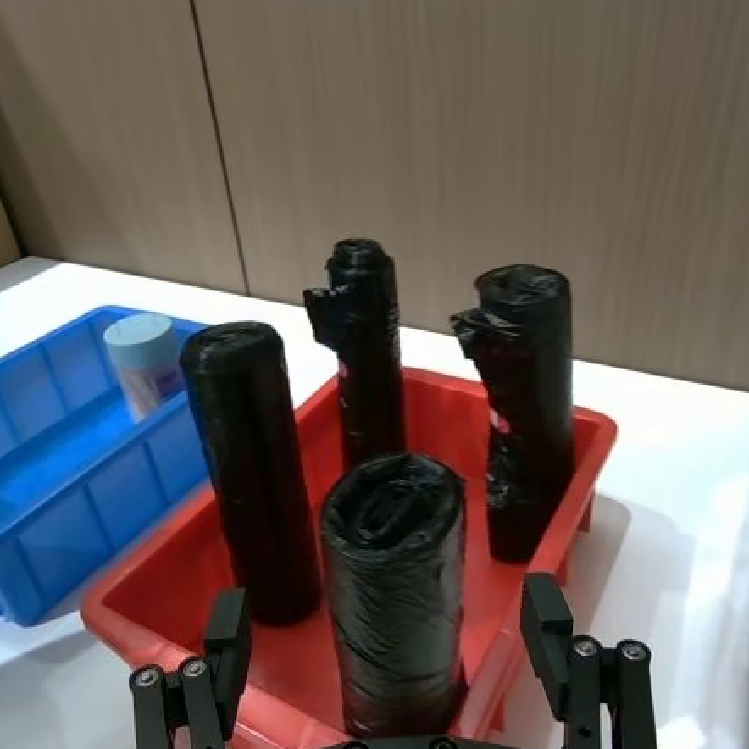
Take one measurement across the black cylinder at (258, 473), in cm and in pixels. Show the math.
Actual size ≈ 4.1 cm
Edges: (212, 481), (301, 466)
Size in pixels = √((301 - 212)² + (481 - 466)²) = 90 px
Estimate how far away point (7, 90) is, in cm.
74.5
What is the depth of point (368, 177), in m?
0.582
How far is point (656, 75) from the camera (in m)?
0.436
